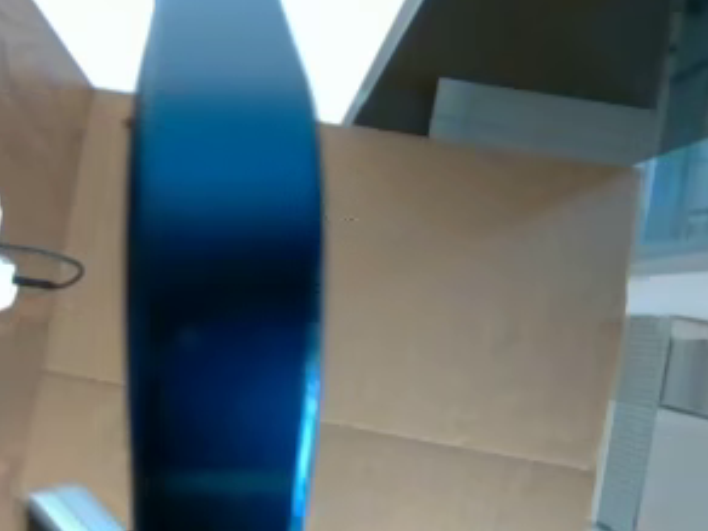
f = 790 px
Would you say pixel [503, 500] lies more than 3 m from where the camera is? (Y/N)
N
I want to know how far pixel [447, 219] is from the camera. No need to be exact.
1.11 m or so.
Distance between pixel [18, 76] and pixel [447, 219] please
No need to be exact.
About 0.59 m.
Depth estimate for pixel [384, 44], please. No need to be exact.
Its depth is about 0.84 m.
